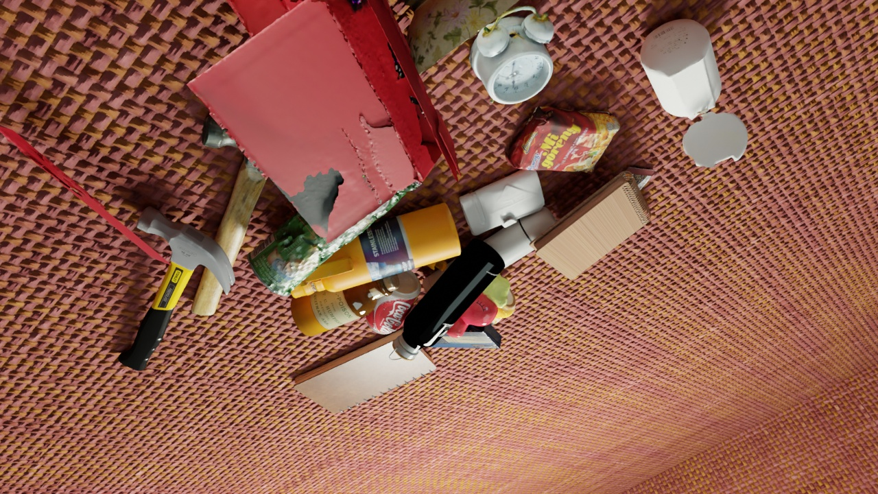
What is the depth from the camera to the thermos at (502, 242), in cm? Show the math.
Edge pixels: (426, 291), (554, 217)
Real size parallel to the image plane ≈ 22.4 cm
Apparent size = sqrt((554 - 426)^2 + (291 - 217)^2) = 148 px
Focal length ≈ 630 px
Distance = focal length * real size / apparent size = 630 * 22.4 / 148 = 95.4 cm
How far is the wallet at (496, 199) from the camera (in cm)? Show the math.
Edge pixels: (465, 219), (541, 185)
Real size parallel to the image plane ≈ 11.6 cm
Apparent size = sqrt((541 - 465)^2 + (219 - 185)^2) = 83 px
Distance = focal length * real size / apparent size = 630 * 11.6 / 83 = 88.0 cm
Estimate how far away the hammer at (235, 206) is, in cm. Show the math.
Edge pixels: (218, 123), (207, 316)
Real size parallel to the image plane ≈ 23.9 cm
Apparent size = sqrt((218 - 207)^2 + (316 - 123)^2) = 193 px
Distance = focal length * real size / apparent size = 630 * 23.9 / 193 = 78.0 cm
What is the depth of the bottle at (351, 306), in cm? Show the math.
Edge pixels: (292, 315), (397, 288)
Real size parallel to the image plane ≈ 15.7 cm
Apparent size = sqrt((397 - 292)^2 + (315 - 288)^2) = 108 px
Distance = focal length * real size / apparent size = 630 * 15.7 / 108 = 91.6 cm
